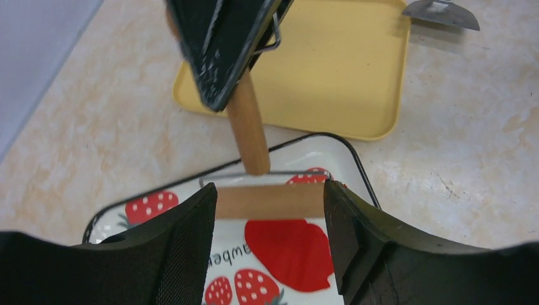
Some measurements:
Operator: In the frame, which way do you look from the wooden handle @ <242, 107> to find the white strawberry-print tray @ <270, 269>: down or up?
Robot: Down
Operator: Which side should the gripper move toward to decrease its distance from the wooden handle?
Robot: Left
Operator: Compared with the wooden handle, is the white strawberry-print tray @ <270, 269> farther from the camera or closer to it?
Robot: Farther
